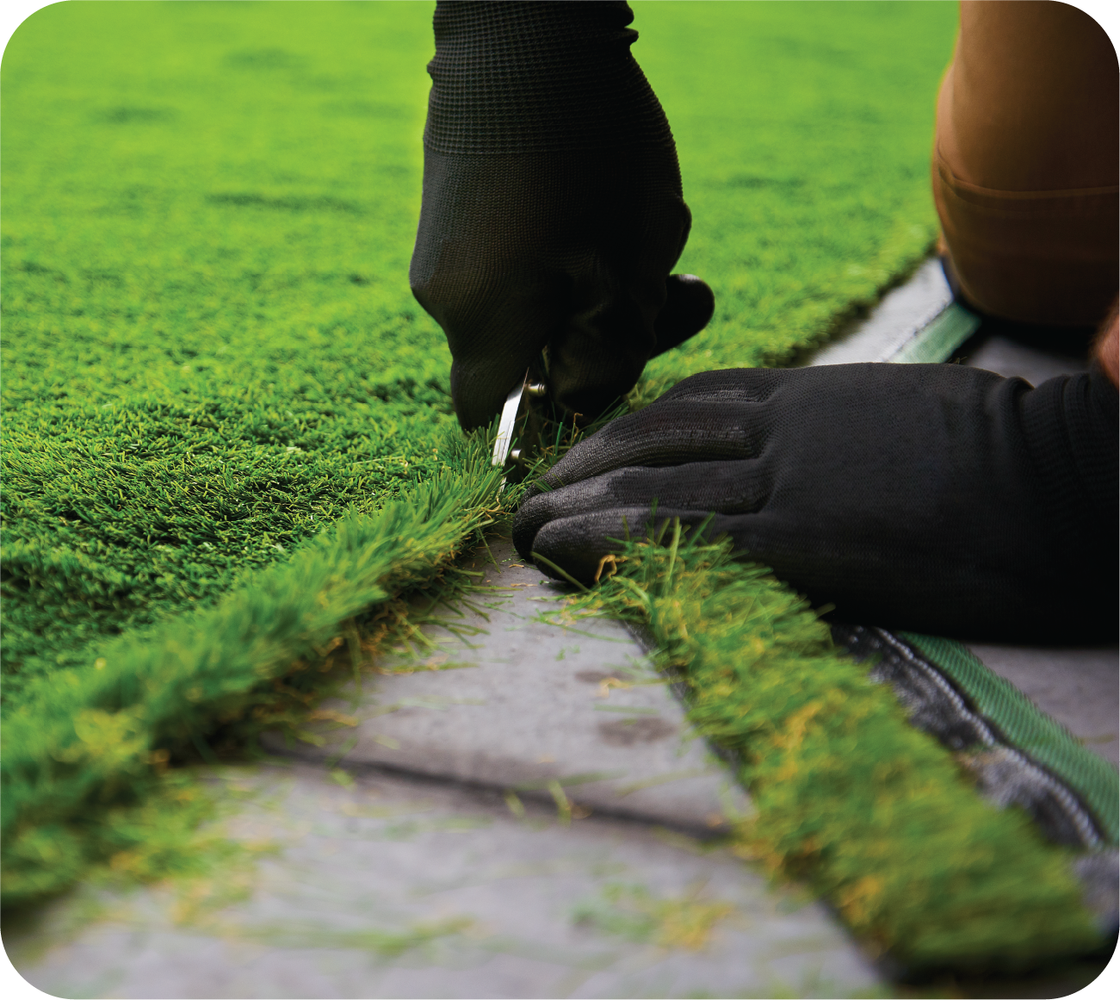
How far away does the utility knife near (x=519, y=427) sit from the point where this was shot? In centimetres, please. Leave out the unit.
51.8
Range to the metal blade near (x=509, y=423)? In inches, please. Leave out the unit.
20.0
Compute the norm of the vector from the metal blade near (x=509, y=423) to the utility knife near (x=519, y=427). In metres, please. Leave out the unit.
0.010
